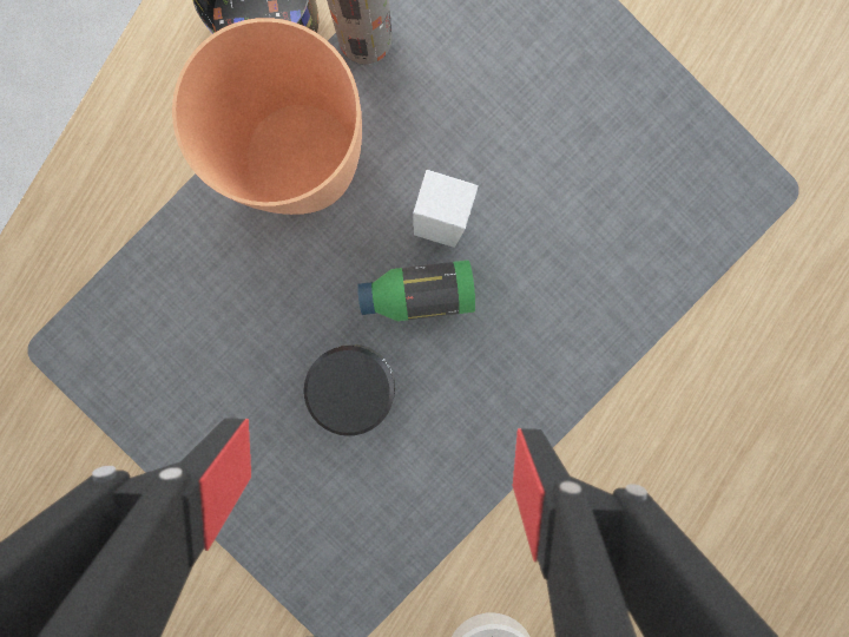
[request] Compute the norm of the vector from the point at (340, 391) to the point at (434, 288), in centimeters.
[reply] 13.0
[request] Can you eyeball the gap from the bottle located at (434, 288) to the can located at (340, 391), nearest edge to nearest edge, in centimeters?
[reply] 3.0
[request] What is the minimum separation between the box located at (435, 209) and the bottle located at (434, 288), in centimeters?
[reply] 1.6
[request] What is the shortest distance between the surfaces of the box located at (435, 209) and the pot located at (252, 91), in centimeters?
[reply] 5.8
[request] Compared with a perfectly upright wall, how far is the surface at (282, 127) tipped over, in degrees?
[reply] 90
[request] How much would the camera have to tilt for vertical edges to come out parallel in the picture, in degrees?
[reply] 89
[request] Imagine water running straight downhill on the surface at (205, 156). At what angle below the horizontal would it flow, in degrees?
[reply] 84
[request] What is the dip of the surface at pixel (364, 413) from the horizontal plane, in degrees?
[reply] 0
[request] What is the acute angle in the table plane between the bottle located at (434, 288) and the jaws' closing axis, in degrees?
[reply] 9
